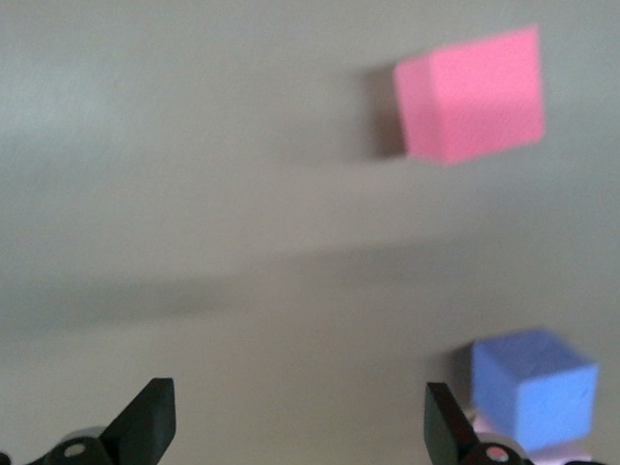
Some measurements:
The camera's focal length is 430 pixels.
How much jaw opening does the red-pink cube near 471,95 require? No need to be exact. 8 centimetres
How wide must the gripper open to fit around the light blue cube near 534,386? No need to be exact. 9 centimetres
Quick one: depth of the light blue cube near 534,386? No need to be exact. 28 centimetres
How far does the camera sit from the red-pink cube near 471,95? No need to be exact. 23 centimetres
